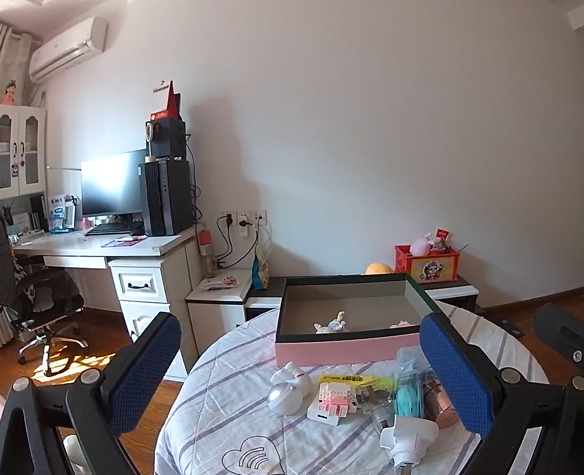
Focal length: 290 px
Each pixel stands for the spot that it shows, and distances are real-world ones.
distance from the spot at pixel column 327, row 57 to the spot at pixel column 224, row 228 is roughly 1.2m
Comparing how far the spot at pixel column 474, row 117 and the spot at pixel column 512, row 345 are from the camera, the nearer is the spot at pixel column 512, row 345.
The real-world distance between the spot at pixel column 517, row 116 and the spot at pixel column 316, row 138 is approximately 1.4m.
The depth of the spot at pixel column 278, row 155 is 1.5m.
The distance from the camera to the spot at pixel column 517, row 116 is 1.4m.
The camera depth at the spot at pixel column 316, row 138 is 1.5m.
